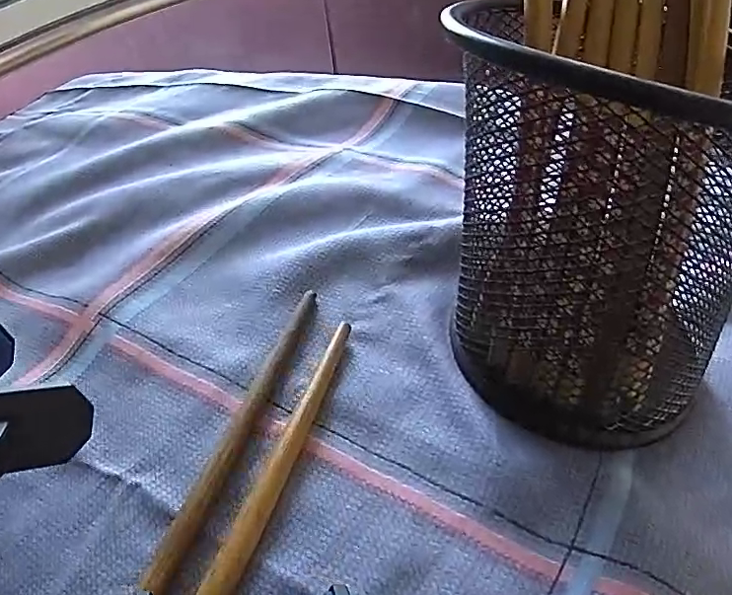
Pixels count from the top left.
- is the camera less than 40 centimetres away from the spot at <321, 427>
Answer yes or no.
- Yes.
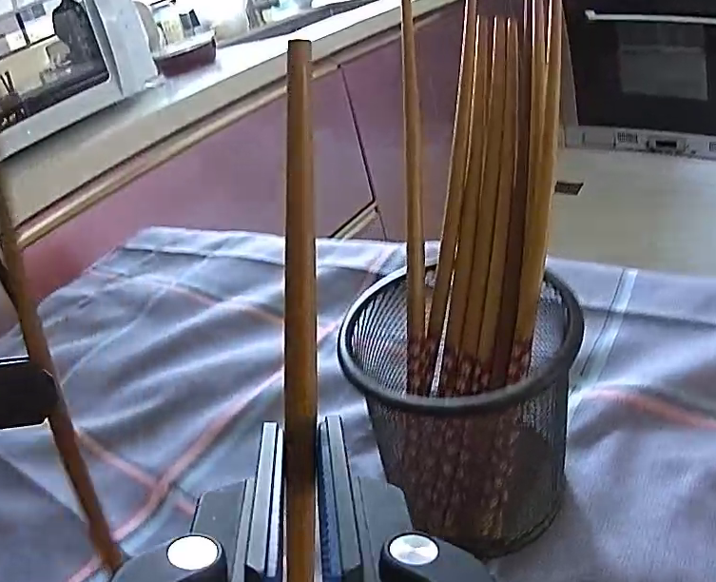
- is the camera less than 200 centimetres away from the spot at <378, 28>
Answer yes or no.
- Yes.
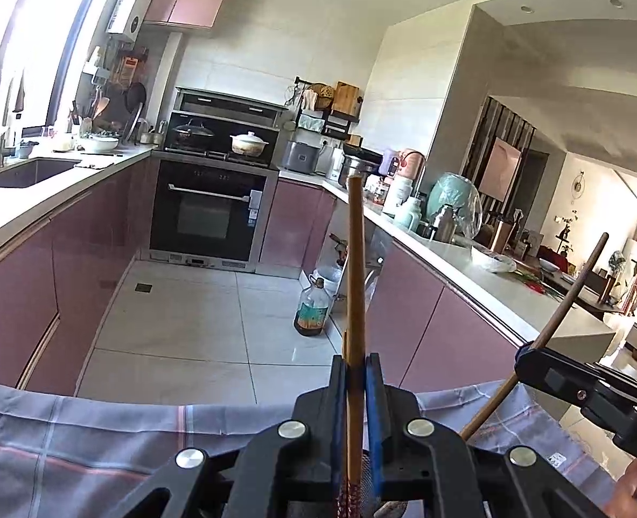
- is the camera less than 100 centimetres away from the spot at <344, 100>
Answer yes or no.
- No.
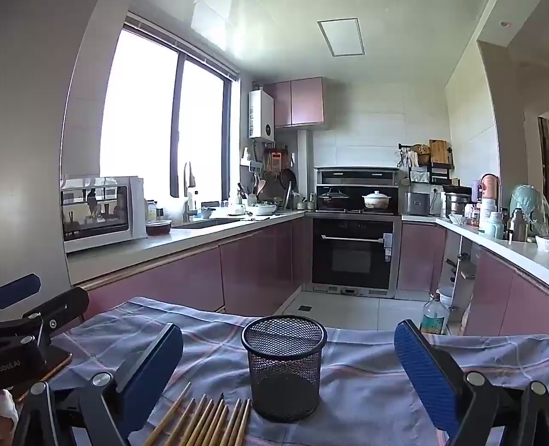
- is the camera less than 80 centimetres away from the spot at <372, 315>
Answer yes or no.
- No.
